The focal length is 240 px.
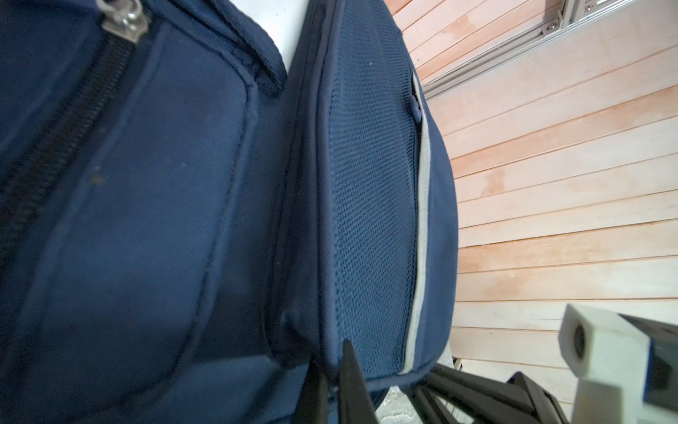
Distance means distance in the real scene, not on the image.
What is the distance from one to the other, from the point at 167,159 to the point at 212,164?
0.042 ft

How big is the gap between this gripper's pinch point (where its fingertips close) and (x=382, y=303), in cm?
3.5

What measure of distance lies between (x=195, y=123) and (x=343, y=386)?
0.293 feet

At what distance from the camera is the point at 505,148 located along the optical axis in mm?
630

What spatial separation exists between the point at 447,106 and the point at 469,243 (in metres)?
0.386

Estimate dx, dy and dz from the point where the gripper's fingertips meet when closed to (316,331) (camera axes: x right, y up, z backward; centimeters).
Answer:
(-0.5, 1.4, 1.3)

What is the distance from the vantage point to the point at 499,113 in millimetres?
640

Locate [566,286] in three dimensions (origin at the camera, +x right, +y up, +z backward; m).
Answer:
(0.544, -0.148, -0.548)

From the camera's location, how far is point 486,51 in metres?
0.632

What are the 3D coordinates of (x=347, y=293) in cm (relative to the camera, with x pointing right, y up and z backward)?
(0.6, -2.8, -9.4)

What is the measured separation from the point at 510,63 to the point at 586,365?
76.0 centimetres

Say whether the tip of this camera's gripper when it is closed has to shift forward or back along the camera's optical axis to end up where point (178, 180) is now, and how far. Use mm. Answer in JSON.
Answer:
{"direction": "back", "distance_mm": 23}

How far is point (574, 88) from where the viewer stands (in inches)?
21.87

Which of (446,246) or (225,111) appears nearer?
(225,111)

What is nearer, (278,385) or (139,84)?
(139,84)

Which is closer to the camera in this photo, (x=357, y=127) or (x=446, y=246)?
(x=357, y=127)

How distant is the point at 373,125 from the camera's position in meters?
0.124

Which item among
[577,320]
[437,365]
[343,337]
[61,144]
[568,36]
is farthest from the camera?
[568,36]

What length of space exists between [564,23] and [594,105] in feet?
0.609

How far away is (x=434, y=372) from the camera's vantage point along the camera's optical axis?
0.564 feet

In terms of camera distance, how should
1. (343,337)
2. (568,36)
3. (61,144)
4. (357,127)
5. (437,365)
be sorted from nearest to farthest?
(61,144) → (343,337) → (357,127) → (437,365) → (568,36)

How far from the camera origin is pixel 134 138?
67 millimetres

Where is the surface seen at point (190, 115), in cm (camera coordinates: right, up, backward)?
(-4.6, 3.1, -7.8)

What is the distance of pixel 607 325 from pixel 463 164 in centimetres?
64.8

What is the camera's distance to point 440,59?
64.0 cm

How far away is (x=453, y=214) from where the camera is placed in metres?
0.197

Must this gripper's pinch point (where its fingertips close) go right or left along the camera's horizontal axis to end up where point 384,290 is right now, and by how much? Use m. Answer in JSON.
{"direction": "right", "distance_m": 0.026}
